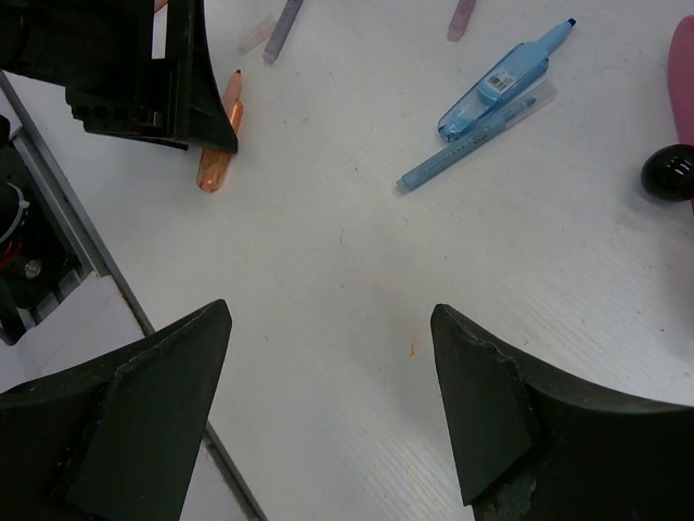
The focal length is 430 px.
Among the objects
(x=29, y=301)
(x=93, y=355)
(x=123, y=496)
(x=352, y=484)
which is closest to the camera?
(x=123, y=496)

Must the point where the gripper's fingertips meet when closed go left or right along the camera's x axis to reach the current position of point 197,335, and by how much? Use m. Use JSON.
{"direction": "left", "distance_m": 0.036}

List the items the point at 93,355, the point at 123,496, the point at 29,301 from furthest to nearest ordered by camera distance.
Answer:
1. the point at 29,301
2. the point at 93,355
3. the point at 123,496

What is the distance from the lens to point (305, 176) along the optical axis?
33.0cm

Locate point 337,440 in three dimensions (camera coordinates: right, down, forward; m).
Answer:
(-0.006, 0.110, 0.268)

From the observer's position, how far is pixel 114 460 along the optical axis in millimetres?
76

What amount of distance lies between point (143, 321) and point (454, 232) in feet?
0.844

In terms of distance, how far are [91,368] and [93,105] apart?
0.262 m

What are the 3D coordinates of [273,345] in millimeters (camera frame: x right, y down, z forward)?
(-52, 56, 300)

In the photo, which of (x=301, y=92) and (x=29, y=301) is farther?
(x=29, y=301)

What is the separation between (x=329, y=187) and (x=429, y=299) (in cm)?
11.5

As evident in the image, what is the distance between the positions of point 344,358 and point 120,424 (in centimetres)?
20.8

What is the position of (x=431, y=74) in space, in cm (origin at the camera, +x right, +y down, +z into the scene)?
(6.3, -14.5, 31.8)

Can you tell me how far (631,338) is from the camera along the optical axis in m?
0.231

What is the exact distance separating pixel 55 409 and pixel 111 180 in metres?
0.401

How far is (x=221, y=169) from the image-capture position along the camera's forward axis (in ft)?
1.158

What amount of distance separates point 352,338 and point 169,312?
0.512 feet

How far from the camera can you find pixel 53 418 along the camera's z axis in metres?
0.060

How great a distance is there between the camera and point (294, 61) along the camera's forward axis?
14.42 inches

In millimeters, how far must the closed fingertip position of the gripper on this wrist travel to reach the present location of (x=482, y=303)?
143

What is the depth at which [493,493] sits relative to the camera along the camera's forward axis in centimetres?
8.9

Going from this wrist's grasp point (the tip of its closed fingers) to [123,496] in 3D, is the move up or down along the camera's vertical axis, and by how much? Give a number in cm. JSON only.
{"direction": "down", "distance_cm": 2.7}

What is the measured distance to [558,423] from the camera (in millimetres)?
62

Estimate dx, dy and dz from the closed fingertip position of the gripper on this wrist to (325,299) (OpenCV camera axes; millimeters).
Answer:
(-9, 6, 147)

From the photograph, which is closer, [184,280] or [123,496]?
[123,496]

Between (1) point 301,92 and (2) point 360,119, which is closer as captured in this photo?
(2) point 360,119

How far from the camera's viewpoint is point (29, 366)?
1.227ft
